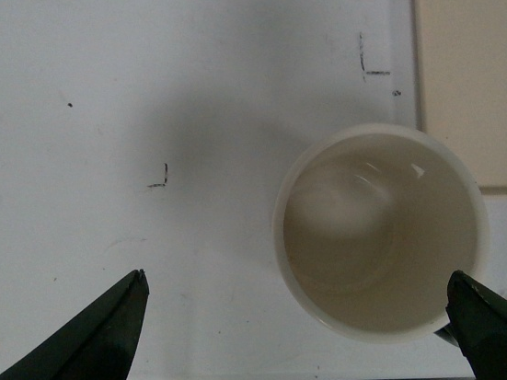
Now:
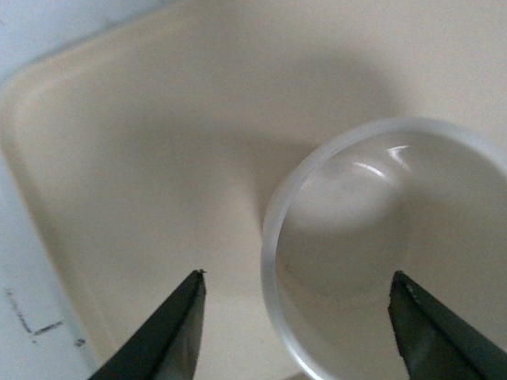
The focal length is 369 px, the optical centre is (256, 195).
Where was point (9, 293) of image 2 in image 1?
[362, 37]
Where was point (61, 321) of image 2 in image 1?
[390, 71]
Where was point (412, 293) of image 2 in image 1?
on the gripper
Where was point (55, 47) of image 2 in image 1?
out of view
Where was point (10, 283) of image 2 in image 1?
[365, 30]
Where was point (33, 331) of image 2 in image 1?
[368, 69]
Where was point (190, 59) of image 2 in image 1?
out of view
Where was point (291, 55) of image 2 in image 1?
out of view
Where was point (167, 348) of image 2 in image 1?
on the gripper
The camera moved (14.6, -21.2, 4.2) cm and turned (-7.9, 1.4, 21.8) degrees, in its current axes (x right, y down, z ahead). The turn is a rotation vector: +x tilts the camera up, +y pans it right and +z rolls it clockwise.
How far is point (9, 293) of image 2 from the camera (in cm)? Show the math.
Same point in image 1: (362, 37)
Lens distortion: small
Corrected for the turn = (362, 37) rotated by (7.9, -1.4, -21.8) degrees = (279, -55)
Disparity in y = -55 - 293 = -348 px
Pixels from centre = -55 - 195 = -250 px
Depth = (focal length * move down - pixels from centre * move ahead) / disparity = (369 * (-21.2) - (-250) * 4.2) / (-348) = (-7822.8 - (-1050)) / (-348) = -6772.8 / (-348) = 19.5 cm
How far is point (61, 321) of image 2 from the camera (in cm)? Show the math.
Same point in image 1: (390, 71)
Lens distortion: small
Corrected for the turn = (390, 71) rotated by (7.9, -1.4, -21.8) degrees = (320, -29)
Disparity in y = -29 - 321 = -350 px
Pixels from centre = -29 - 195 = -224 px
Depth = (focal length * move down - pixels from centre * move ahead) / disparity = (369 * (-21.2) - (-224) * 4.2) / (-350) = (-7822.8 - (-940.8)) / (-350) = -6882 / (-350) = 19.7 cm
